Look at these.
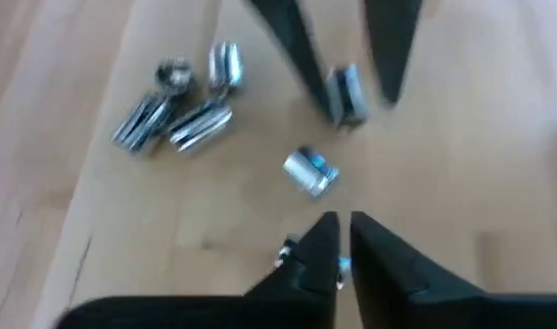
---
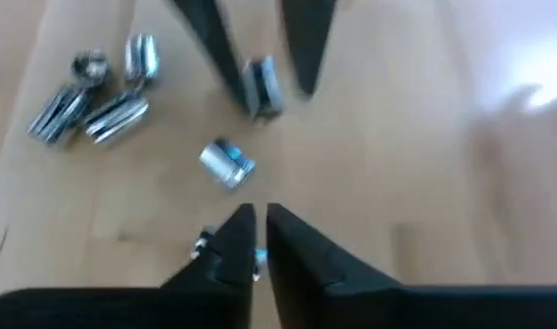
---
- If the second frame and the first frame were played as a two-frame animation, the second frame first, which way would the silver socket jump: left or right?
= right
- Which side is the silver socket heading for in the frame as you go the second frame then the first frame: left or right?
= right
